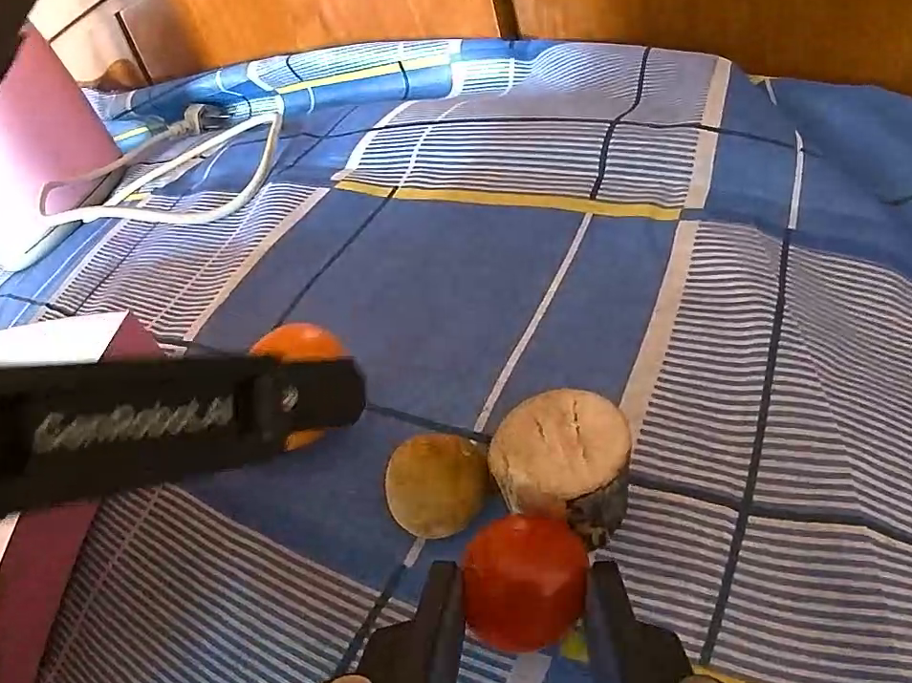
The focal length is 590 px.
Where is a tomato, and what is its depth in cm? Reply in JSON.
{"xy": [522, 566], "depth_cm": 11.6}
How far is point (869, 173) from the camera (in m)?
0.199
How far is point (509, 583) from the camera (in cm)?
11.5
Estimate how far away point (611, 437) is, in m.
0.132
